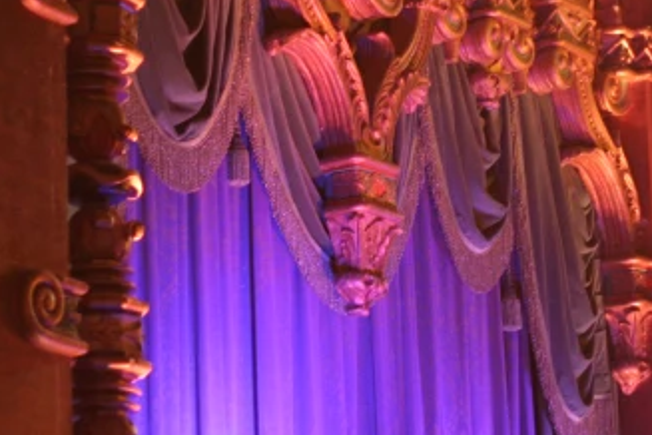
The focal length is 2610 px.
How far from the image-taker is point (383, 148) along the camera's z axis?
28.6 ft

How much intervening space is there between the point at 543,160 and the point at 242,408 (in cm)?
215

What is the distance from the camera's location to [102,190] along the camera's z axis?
7.18 metres

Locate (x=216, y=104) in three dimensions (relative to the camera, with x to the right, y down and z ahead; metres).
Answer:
(-0.34, -0.34, 7.98)

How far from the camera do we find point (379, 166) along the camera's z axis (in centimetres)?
863

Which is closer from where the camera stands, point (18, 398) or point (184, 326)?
point (18, 398)

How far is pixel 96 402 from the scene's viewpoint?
707cm

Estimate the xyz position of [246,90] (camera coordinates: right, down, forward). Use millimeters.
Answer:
(-252, -401, 8253)

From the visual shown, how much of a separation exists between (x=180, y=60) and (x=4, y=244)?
1361mm

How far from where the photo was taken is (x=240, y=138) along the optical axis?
838cm

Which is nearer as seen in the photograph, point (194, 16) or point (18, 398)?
point (18, 398)

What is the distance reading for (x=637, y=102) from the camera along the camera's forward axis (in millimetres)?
10355

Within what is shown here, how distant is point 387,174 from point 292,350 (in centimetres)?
69

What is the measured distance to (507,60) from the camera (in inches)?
377

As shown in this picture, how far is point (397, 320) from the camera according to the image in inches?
355

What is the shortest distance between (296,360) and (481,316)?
1146mm

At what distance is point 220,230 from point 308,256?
15.4 inches

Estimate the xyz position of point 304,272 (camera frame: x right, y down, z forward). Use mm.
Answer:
(-71, 178, 8481)

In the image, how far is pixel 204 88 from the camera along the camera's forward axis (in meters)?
7.94

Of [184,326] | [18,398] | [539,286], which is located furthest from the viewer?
[539,286]

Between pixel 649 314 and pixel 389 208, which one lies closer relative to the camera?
pixel 389 208

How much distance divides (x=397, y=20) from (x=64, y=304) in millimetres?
2637

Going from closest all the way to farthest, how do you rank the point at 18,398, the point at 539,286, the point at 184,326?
the point at 18,398
the point at 184,326
the point at 539,286
